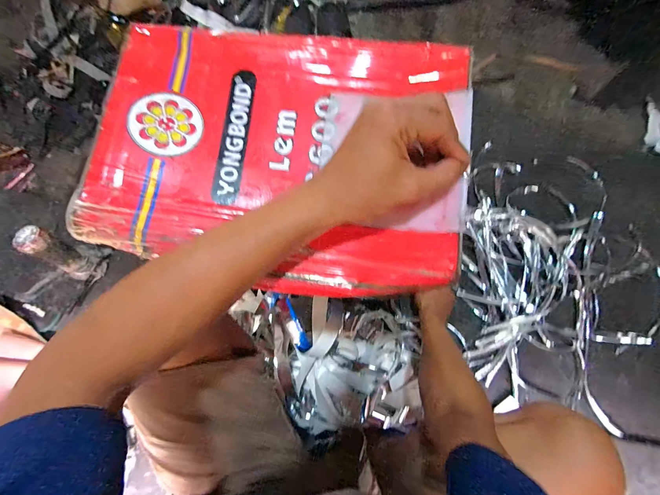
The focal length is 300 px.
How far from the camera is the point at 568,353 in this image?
63.0 centimetres

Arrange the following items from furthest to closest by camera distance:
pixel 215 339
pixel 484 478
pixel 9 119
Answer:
pixel 9 119 > pixel 215 339 > pixel 484 478

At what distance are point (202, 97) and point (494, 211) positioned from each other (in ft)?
2.139

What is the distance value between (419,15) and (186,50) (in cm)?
93.3

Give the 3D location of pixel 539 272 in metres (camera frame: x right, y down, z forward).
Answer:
(0.468, 0.056, 0.659)

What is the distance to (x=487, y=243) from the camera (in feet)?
2.260

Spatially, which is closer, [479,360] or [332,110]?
[332,110]

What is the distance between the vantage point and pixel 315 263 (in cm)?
28.3

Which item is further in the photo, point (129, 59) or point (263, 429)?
point (263, 429)

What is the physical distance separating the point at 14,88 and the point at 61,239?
0.633 metres

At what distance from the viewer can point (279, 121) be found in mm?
302

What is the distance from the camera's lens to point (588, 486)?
321 mm

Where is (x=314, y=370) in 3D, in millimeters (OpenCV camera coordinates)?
(-30, 232, 557)

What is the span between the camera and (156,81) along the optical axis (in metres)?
0.297

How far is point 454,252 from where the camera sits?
0.244 metres

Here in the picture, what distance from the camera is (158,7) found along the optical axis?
2.991 ft

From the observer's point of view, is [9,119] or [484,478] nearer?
[484,478]

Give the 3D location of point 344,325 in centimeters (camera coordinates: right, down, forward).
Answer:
(2.9, 15.4, 58.7)

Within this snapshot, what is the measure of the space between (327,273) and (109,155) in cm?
23.0

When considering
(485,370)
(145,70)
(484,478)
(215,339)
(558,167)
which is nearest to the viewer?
(484,478)

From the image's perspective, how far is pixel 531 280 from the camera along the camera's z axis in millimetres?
659

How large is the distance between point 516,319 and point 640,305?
0.244 m

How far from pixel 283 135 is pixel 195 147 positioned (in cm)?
8.9
